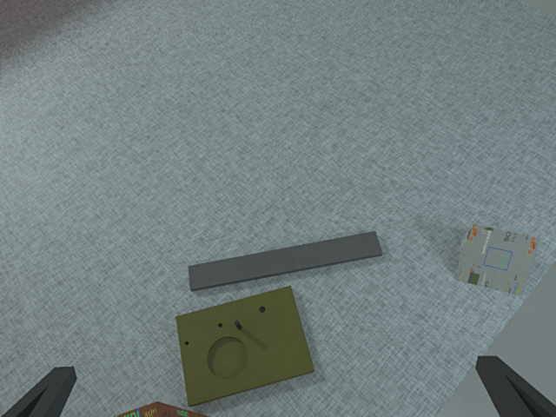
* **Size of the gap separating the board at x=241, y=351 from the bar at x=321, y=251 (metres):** 0.017
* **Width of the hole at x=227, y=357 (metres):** 0.043
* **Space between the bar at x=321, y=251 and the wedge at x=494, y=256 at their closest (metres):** 0.085
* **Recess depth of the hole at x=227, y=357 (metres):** 0.004
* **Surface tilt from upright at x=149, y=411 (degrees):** 90
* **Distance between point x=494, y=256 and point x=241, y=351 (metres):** 0.292
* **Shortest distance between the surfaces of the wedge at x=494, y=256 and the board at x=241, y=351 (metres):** 0.180
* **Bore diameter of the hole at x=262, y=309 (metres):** 0.007
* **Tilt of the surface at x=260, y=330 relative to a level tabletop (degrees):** 0
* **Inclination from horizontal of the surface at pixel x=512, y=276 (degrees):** 40
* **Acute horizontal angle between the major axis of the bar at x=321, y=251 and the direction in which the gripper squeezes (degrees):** 8
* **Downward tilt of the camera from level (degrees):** 61
